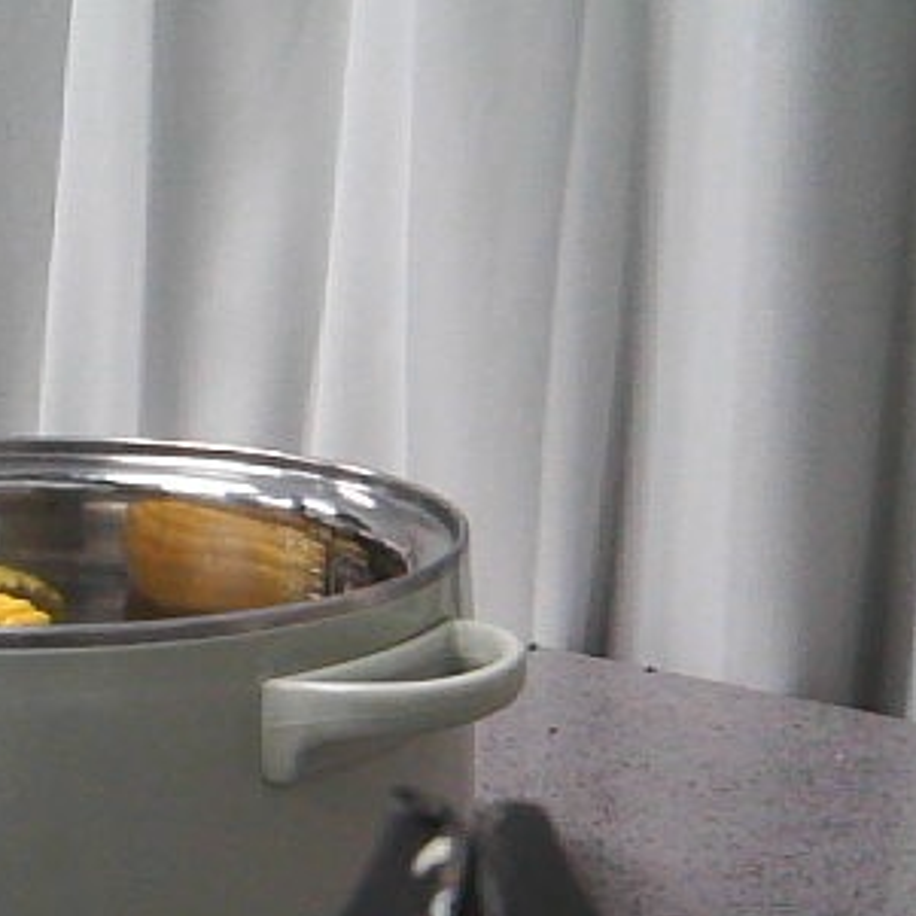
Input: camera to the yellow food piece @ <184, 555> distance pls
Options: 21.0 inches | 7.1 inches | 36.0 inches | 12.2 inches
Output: 21.0 inches
